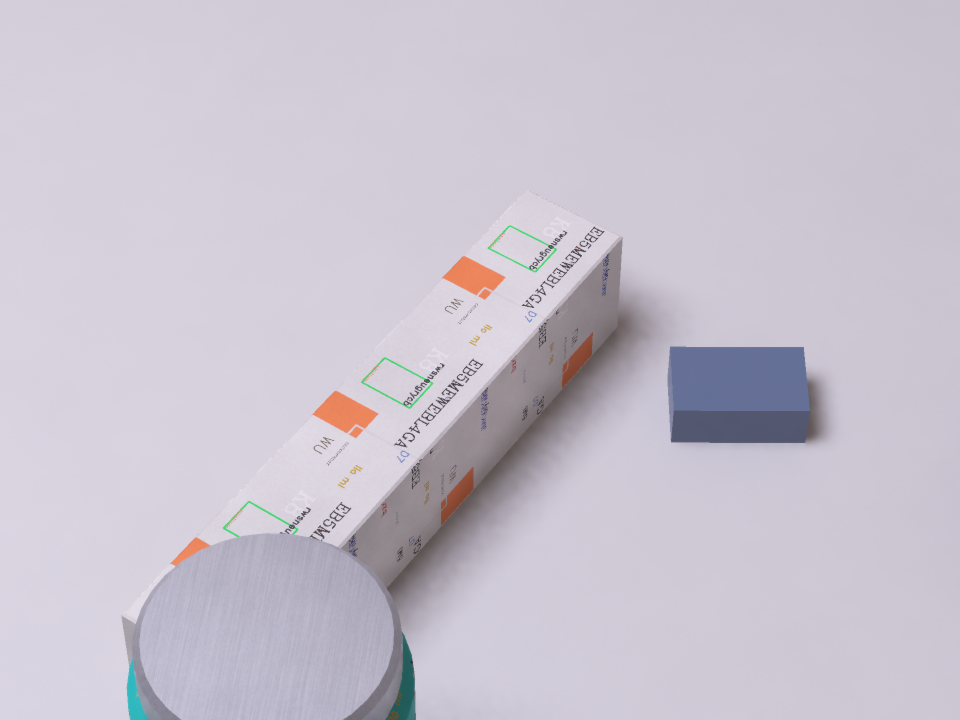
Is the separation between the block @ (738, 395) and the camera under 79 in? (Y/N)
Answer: Y.
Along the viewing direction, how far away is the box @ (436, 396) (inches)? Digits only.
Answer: 33.2
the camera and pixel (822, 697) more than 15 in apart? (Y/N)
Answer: Y.
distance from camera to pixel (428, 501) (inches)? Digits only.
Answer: 33.4
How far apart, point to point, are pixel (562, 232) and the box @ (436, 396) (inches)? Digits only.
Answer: 3.1
